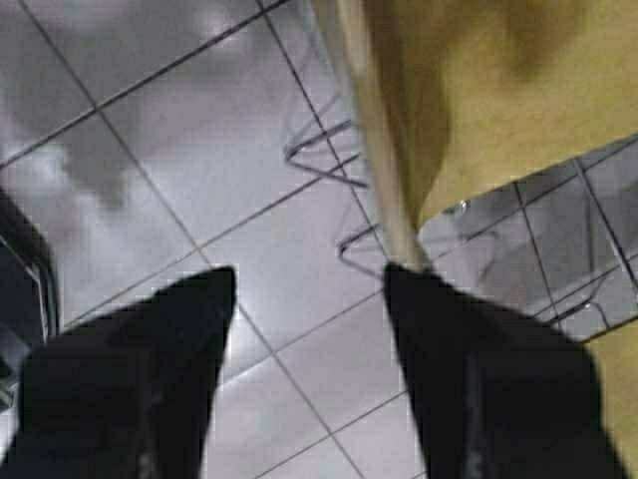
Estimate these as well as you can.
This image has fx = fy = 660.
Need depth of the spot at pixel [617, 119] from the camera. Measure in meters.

0.696 meters

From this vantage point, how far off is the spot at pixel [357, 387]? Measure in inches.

51.4 inches

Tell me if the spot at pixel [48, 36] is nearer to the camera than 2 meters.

yep

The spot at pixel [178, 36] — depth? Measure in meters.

0.908 meters

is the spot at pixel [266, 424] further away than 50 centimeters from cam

yep

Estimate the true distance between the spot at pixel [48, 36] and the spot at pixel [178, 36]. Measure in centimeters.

16.7 centimeters

